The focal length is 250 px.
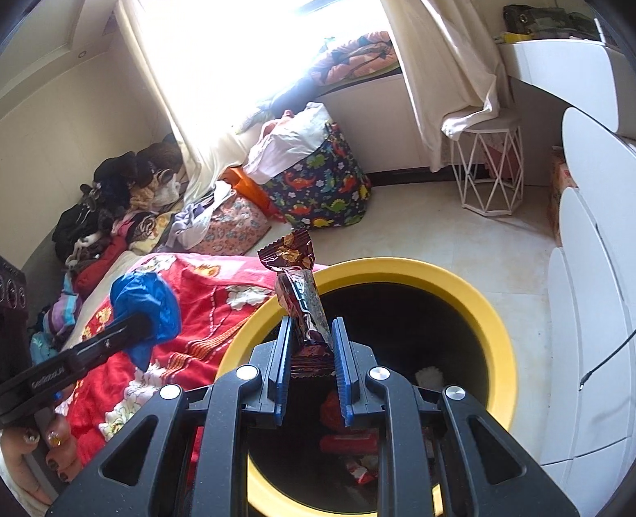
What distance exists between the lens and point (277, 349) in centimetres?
9.2

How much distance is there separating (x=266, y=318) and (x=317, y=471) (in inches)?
8.80

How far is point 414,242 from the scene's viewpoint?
3.396 ft

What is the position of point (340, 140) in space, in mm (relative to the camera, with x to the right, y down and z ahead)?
(117, -596, 1175)

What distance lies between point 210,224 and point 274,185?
0.480 metres

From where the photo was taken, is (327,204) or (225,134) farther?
(225,134)

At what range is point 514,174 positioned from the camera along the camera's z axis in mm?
838

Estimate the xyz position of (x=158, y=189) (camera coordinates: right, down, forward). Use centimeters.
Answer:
(-115.6, -51.1, 151.9)

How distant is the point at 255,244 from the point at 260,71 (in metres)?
1.276

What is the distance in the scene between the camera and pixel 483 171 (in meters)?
1.075

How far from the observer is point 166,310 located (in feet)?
0.539

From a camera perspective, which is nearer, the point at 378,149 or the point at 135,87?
the point at 378,149

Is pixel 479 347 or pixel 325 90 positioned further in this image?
pixel 325 90

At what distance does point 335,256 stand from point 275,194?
0.452 meters

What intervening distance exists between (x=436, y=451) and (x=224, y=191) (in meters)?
1.652

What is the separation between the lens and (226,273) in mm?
432

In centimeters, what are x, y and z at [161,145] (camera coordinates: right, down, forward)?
(-130.3, -95.1, 165.0)

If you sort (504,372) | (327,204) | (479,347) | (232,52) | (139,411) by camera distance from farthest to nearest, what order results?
(232,52) → (327,204) → (479,347) → (504,372) → (139,411)

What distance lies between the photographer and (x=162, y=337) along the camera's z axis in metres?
0.158

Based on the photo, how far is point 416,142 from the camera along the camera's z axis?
3.850ft

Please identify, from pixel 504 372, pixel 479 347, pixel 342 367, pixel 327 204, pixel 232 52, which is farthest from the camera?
pixel 232 52

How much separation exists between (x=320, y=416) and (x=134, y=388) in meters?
0.295

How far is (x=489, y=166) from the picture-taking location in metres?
1.050
